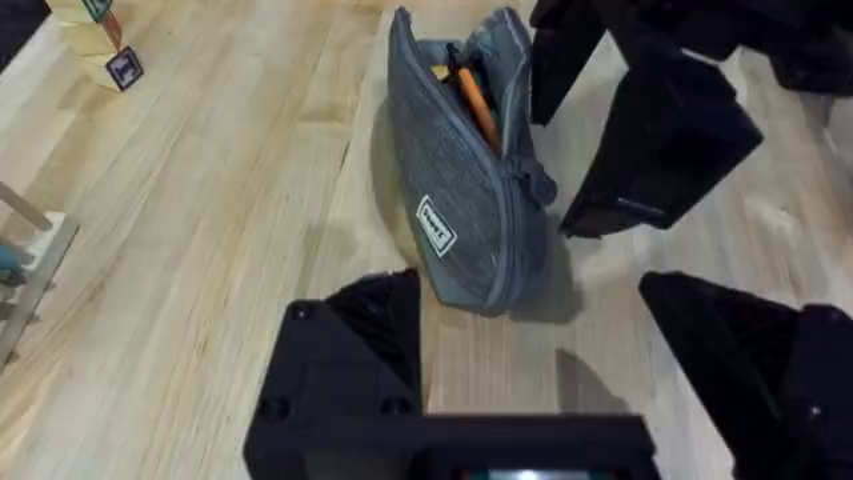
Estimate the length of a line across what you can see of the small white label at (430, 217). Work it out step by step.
True span ≈ 3.7 cm
Opposite edges: (421, 201), (449, 248)
Span in pixels = √((449 − 421)² + (248 − 201)²) = 55 px
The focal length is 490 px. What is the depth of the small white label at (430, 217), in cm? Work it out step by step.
Distance from the camera = focal length × true span / span in pixels = 490 × 3.7 / 55 = 33.0 cm
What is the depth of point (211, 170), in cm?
38.0
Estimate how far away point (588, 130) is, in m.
0.41
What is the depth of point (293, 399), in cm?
10.5
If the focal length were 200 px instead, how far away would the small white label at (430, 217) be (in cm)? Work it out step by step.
Distance from the camera = focal length × true span / span in pixels = 200 × 3.7 / 55 = 13.5 cm
